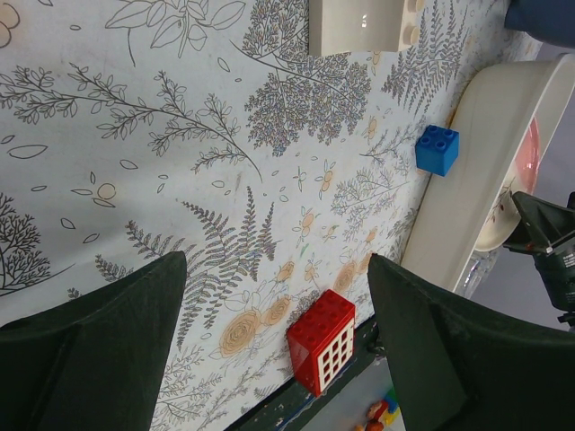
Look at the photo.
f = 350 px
Q1. If this photo were flipped left-to-right, would the blue block seen at (x=437, y=145) appear to the right or left of the red block seen at (x=320, y=338)?
A1. Left.

Q2. After turning the picture upside down, would the red block seen at (x=320, y=338) end up nearer the bottom edge than the blue block seen at (x=437, y=145)?
A2. No.

Q3. If you packed items into a bag while scanning the picture left to right, would the red block seen at (x=320, y=338) go in after the blue block seen at (x=437, y=145)?
A3. No.

